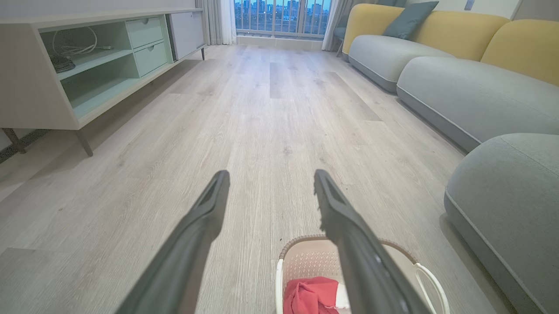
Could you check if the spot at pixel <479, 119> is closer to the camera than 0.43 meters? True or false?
False.
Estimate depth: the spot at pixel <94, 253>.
57.2 centimeters from the camera.
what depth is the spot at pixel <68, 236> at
Approximately 60.5 centimeters.
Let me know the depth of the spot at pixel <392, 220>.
Maybe 73.1 centimeters.
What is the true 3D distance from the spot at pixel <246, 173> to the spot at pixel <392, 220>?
It's about 57.2 centimeters.
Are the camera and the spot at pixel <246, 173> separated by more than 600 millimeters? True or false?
True.
